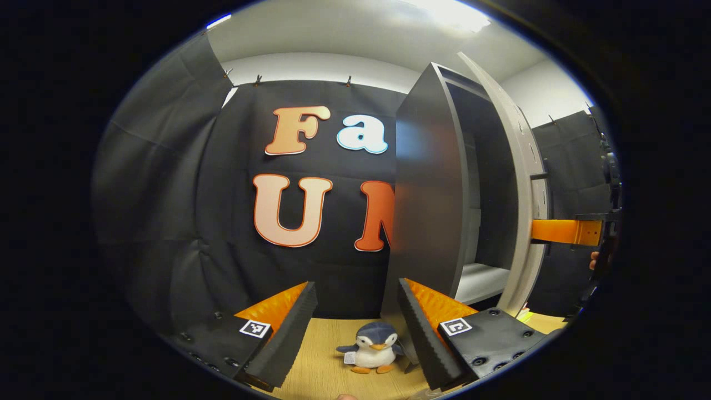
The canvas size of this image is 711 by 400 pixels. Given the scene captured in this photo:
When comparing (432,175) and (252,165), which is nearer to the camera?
(432,175)

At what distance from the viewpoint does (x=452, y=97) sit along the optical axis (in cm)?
37.0

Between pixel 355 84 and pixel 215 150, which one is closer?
pixel 215 150

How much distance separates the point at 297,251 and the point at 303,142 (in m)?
0.489

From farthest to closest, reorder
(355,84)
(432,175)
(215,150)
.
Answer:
(355,84), (215,150), (432,175)

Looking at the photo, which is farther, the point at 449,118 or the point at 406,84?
the point at 406,84

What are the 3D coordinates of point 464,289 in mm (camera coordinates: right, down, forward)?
(239, 217, 288)

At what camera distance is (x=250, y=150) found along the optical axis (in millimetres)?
629

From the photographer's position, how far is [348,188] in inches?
25.31

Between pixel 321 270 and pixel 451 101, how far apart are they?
69.5 centimetres

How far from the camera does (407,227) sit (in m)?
0.423

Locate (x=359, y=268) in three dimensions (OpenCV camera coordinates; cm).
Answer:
(1.7, 27.8, 61.6)

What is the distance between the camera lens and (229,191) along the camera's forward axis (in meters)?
0.602

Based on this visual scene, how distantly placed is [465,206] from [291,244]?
568 mm

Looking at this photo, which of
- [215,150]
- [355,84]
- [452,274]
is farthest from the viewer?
[355,84]

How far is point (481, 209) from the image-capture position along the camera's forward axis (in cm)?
54.0

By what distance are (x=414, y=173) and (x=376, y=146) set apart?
35.9 cm

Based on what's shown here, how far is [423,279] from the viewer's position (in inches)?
11.91

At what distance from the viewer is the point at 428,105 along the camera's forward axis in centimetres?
33.4

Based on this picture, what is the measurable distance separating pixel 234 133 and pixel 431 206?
33.13 inches

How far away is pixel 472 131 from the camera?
0.572 metres

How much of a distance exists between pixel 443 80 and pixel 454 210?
1.080 feet

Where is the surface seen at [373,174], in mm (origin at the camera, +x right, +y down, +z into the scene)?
(74, -120, 675)
